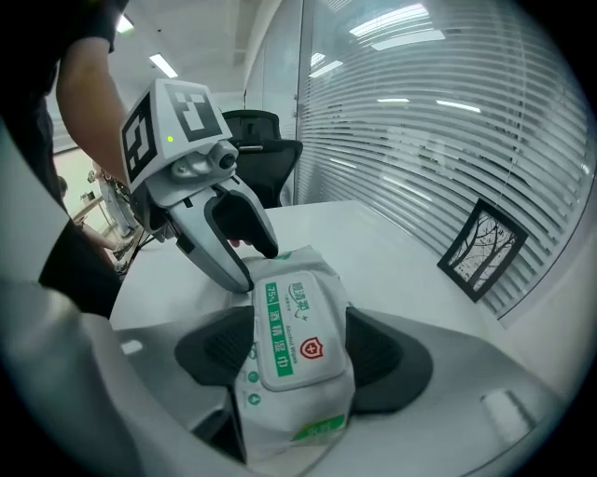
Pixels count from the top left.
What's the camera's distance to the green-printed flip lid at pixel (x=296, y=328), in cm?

11 cm from the camera.

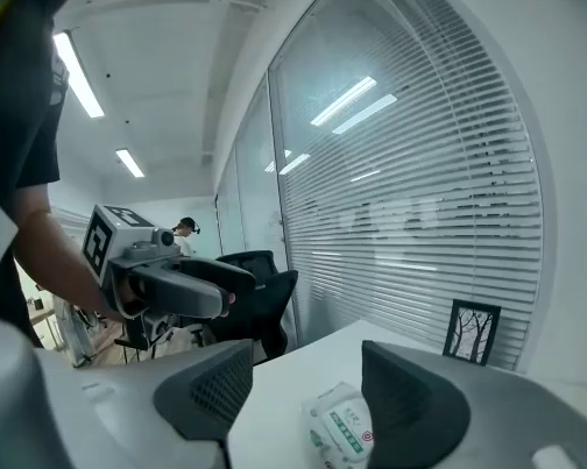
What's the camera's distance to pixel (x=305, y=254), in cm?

98 cm from the camera.

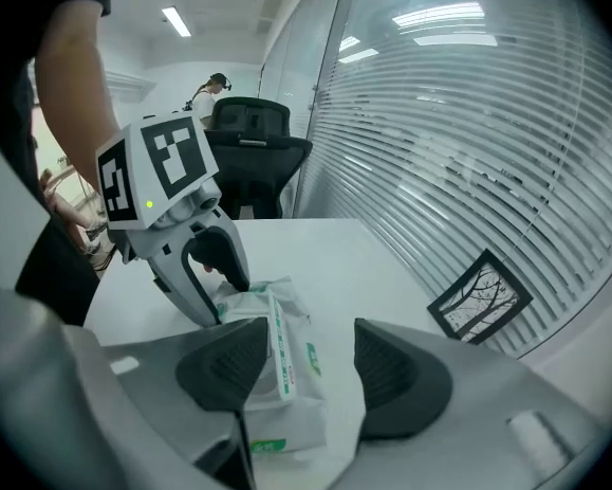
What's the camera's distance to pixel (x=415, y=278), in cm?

34 cm from the camera.

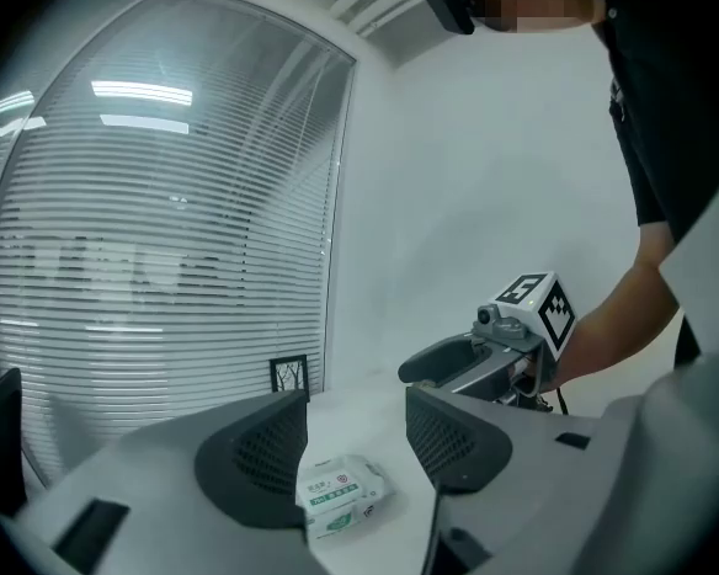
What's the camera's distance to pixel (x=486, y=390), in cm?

12 cm from the camera.

